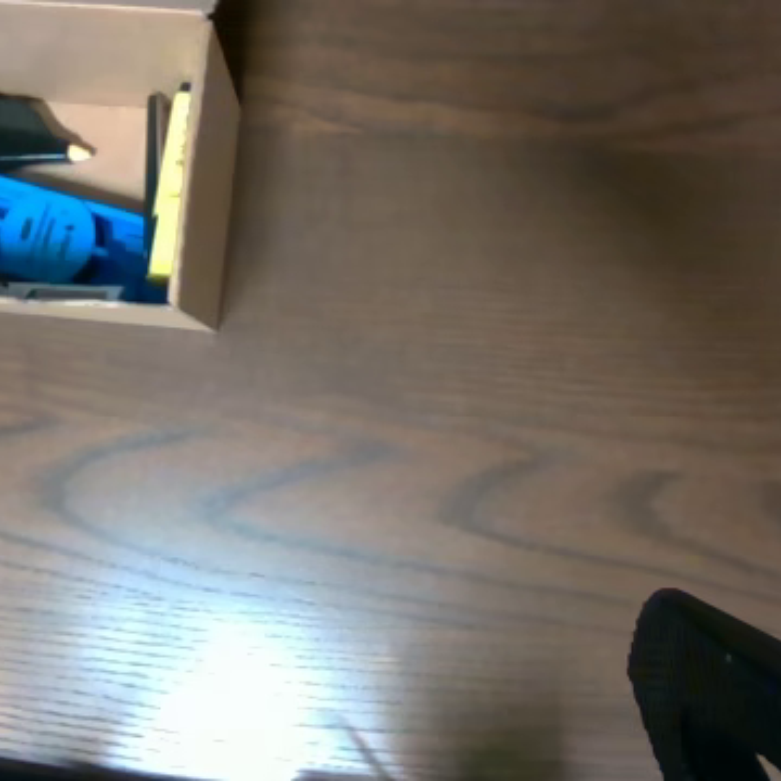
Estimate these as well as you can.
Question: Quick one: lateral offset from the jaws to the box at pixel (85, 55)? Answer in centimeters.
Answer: 10.9 centimeters to the left

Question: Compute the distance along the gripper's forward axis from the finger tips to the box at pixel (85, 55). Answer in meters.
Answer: 0.328 meters

